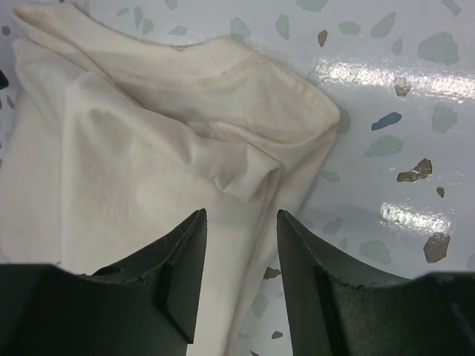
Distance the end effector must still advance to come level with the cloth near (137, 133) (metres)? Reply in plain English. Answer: 0.049 m from the fingertips.
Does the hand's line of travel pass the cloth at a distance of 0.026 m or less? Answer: nope
